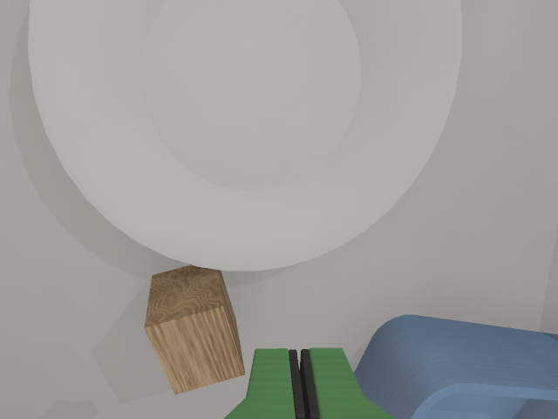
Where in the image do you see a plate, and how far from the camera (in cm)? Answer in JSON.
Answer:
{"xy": [244, 116], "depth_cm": 15.9}

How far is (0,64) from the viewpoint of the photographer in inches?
5.27

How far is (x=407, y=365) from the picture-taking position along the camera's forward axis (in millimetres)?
210

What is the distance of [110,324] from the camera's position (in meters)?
0.194

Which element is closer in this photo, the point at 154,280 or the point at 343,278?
the point at 154,280

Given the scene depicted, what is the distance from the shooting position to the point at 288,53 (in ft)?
0.501

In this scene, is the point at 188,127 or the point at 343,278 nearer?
the point at 188,127

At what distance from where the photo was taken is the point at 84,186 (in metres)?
0.142

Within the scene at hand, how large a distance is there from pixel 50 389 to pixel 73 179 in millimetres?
142

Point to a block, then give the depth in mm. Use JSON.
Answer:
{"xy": [193, 327], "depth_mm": 158}

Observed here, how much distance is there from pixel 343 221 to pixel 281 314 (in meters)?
0.073

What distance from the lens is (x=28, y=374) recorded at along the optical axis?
0.642 ft

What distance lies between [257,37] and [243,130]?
3.7 centimetres

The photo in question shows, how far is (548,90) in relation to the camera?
192mm

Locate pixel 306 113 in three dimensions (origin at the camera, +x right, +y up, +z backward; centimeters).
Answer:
(1.2, 4.2, -16.5)

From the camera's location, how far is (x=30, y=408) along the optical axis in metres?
0.206

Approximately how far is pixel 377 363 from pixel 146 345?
0.139 m

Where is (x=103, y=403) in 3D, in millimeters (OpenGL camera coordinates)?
(-107, -118, -216)

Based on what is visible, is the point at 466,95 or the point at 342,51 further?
the point at 466,95
